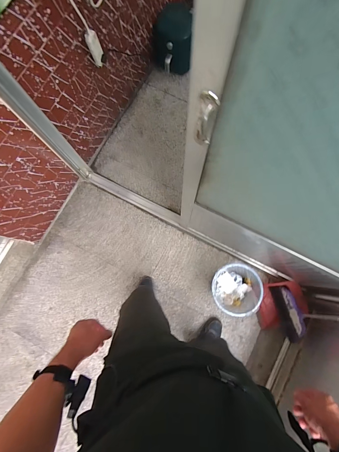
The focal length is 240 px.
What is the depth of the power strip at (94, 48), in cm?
110.4
